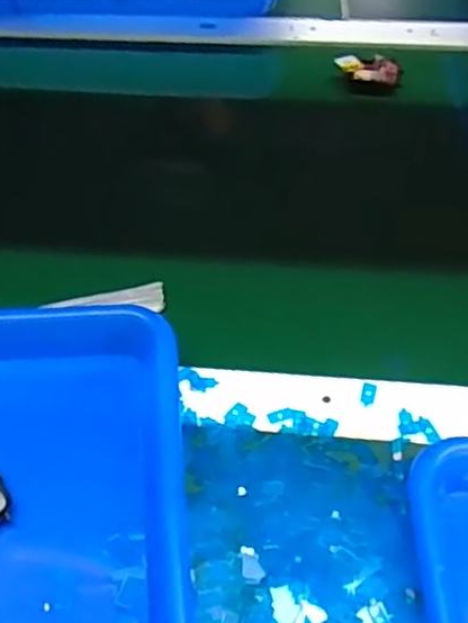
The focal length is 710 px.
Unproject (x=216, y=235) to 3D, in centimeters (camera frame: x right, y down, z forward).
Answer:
(-3.1, -12.9, 122.4)

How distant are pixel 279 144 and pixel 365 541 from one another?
0.90 metres

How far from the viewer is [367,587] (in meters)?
0.33

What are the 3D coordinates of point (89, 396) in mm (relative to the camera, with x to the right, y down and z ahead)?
(-81, 47, 388)

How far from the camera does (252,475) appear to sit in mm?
372

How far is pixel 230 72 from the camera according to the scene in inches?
29.55

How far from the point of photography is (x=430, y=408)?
0.41 meters

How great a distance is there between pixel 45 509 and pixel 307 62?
53.8 centimetres

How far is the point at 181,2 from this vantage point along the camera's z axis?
2.251ft

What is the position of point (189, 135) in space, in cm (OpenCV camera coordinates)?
(-7.4, -28.5, 117.3)

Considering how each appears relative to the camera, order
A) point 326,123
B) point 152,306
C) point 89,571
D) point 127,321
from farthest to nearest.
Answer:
point 326,123 > point 152,306 > point 127,321 > point 89,571

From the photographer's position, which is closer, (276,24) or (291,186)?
(276,24)

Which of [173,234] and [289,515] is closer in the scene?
[289,515]

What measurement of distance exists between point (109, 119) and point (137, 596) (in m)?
0.97

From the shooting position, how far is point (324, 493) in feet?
1.20

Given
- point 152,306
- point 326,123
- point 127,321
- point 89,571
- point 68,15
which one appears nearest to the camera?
point 89,571

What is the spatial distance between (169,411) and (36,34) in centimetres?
48.5

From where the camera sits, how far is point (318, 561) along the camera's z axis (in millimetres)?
341

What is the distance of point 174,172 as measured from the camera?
120.0 centimetres

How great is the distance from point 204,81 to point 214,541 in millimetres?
549

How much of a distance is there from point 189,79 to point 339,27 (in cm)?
16.3

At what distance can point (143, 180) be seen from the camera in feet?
3.96

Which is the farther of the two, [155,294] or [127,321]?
[155,294]
